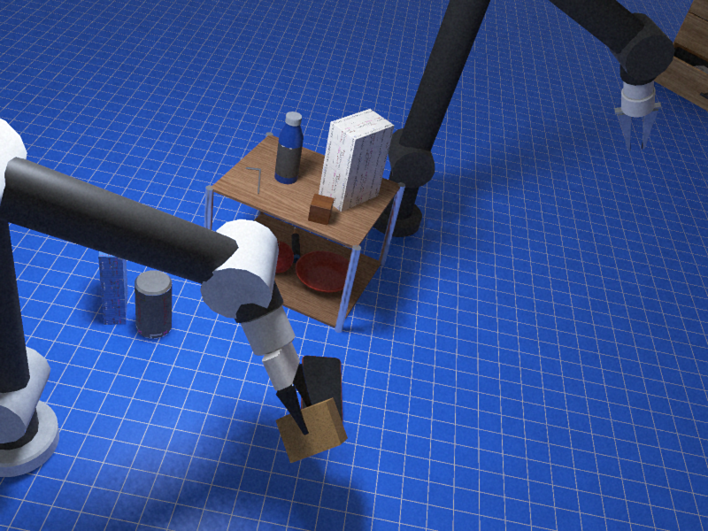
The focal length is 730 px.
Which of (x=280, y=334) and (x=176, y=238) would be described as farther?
(x=280, y=334)

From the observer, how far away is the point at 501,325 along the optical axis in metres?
1.567

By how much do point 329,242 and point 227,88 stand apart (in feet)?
2.380

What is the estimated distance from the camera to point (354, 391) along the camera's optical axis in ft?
4.472

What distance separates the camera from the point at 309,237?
5.478 feet

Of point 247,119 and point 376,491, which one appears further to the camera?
point 247,119

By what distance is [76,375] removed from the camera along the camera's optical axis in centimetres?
128.5

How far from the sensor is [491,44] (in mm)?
2695

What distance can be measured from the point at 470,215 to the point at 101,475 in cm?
109.0

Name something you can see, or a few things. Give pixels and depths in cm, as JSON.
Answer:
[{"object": "bowl", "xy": [322, 271], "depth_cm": 158.5}, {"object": "box", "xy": [318, 428], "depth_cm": 108.9}, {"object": "can", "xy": [153, 303], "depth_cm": 131.2}]

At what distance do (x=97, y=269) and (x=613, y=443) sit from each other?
1072 millimetres

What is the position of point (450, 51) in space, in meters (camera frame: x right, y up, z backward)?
(0.192, 0.427, -1.456)

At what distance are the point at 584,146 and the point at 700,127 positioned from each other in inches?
20.95

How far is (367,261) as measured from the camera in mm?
1641

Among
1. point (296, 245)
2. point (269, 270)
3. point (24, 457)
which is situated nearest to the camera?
point (269, 270)

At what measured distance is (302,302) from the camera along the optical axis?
4.950ft

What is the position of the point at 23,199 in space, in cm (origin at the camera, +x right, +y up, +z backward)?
(-38.0, 7.6, -83.7)

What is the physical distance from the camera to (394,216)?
1553 mm
